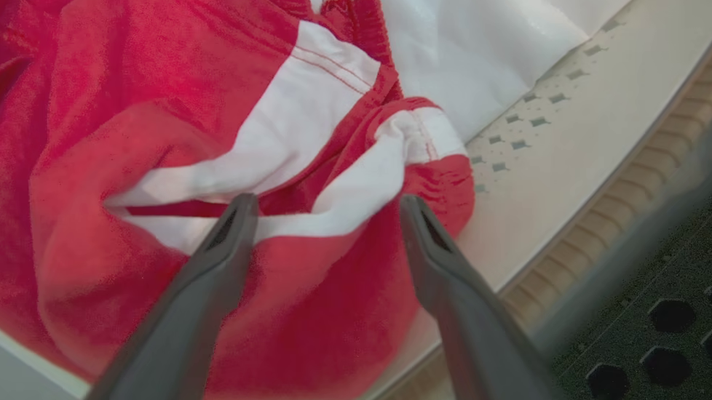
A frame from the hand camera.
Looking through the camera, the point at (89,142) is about 3.9 in away.
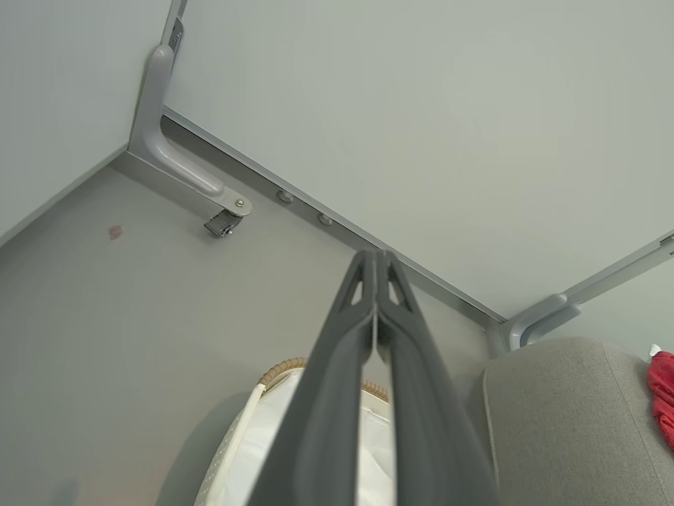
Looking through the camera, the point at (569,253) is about 28.2 in away.
